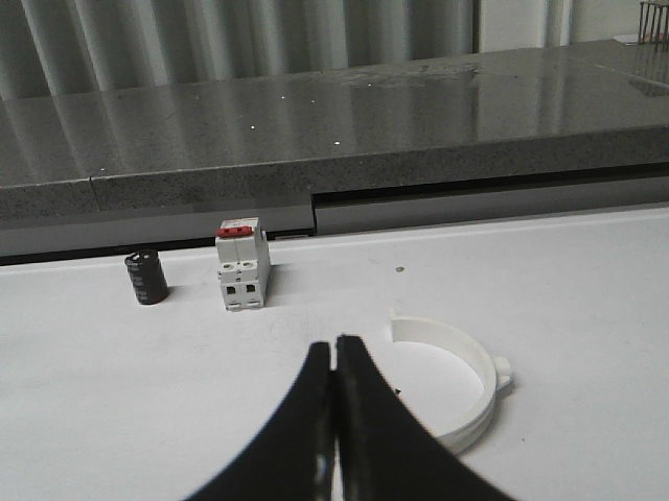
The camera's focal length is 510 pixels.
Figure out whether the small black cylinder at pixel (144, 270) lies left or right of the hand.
left
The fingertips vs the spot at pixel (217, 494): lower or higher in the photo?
higher
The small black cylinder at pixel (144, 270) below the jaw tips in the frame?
no
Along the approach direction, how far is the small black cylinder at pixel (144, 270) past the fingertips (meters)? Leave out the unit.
0.338
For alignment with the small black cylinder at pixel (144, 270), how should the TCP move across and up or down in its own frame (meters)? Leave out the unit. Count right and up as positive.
[-0.178, -0.125]
